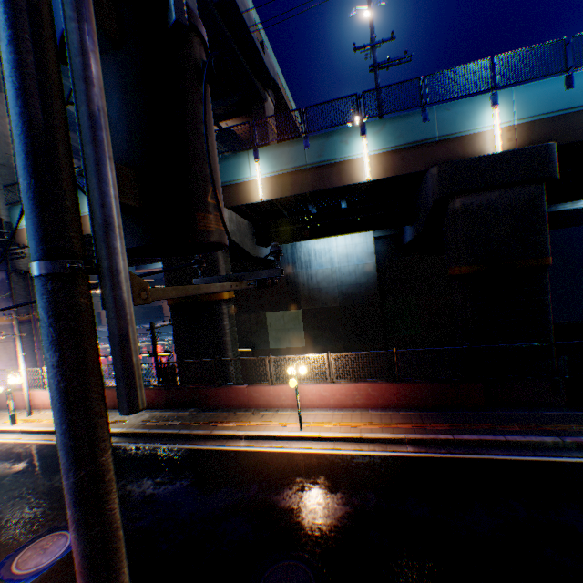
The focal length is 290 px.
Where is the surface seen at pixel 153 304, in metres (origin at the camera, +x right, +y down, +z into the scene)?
(-30.71, 2.94, 64.88)

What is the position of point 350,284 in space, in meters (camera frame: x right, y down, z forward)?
(4.47, -0.52, 22.17)

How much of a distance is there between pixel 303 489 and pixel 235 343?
8.74 m

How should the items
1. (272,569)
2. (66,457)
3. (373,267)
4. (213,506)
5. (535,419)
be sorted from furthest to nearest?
(373,267) → (535,419) → (213,506) → (272,569) → (66,457)

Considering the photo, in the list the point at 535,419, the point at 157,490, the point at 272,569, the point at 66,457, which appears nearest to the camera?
the point at 66,457

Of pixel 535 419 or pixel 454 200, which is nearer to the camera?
pixel 535 419

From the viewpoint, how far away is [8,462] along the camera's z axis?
1082 centimetres

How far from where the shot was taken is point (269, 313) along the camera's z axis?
2389 centimetres

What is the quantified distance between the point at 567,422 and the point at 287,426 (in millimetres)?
8877

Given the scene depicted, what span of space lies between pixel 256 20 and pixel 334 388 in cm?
3008

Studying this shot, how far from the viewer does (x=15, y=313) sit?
14.6 metres

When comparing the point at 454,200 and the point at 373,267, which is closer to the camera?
the point at 454,200

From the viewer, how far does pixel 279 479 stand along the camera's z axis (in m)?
8.17

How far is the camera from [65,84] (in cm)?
2361

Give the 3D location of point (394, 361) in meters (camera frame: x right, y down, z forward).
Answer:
(3.94, 2.66, 11.12)

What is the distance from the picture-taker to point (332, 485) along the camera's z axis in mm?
7719

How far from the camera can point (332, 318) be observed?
22.7 metres

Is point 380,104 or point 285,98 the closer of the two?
point 380,104

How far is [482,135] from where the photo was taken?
11867mm

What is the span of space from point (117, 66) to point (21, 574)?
382 inches

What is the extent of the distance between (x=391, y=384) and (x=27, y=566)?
10.9 metres

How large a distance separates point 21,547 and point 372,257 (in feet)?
69.2

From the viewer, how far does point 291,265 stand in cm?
2320
